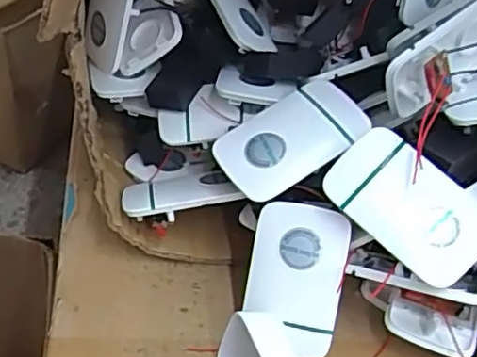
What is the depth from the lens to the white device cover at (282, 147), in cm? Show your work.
Edge pixels: (229, 180), (353, 100)
True size parallel to the image plane ~ 9.6 cm
Size in pixels = sqrt((353 - 229)**2 + (180 - 100)**2) = 148 px
Focal length ~ 620 px
Distance = focal length * true size / size in pixels = 620 * 9.6 / 148 = 40.2 cm
